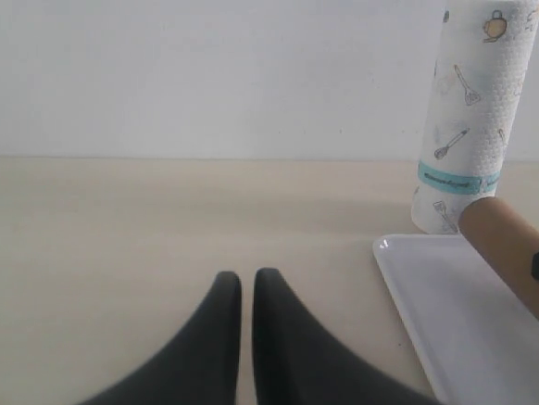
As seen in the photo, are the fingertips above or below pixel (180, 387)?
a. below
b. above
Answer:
b
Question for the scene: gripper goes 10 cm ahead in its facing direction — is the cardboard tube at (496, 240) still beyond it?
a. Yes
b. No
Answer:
a
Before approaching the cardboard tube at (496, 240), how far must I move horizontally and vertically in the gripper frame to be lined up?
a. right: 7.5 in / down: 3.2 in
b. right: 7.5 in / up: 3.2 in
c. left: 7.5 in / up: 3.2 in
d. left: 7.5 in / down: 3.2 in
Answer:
a
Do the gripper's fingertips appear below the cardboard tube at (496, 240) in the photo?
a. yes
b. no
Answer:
a
